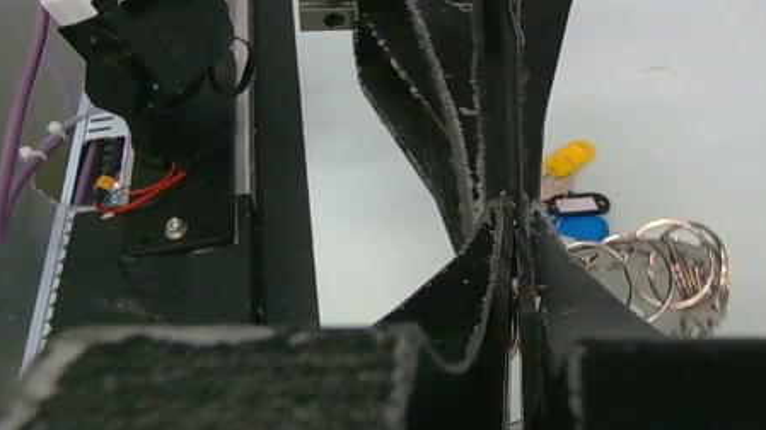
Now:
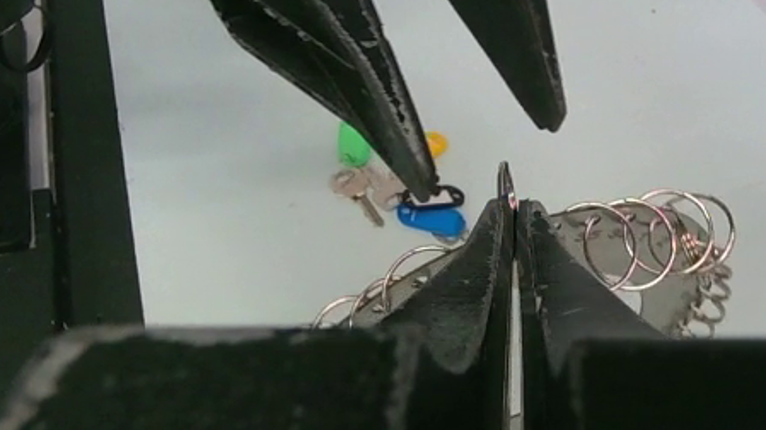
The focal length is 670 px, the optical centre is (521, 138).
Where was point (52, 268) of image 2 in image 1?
[249, 261]
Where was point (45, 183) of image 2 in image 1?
[246, 189]
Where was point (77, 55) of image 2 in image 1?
[275, 79]
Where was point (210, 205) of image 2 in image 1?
[376, 210]
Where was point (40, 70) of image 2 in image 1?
[245, 93]
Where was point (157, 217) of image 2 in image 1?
[332, 219]
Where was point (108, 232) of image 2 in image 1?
[293, 232]
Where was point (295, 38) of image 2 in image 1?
moved
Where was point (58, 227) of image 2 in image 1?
[256, 227]
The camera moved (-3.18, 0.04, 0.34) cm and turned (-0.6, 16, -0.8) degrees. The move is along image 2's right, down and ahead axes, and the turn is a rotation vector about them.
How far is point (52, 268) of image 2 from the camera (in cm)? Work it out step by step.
In image 1: (249, 261)
Lens distortion: too large to triangulate
Estimated depth ≈ 37.5 cm
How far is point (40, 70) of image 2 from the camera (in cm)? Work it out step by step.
In image 1: (245, 93)
Lens distortion: too large to triangulate
Estimated depth ≈ 45.9 cm
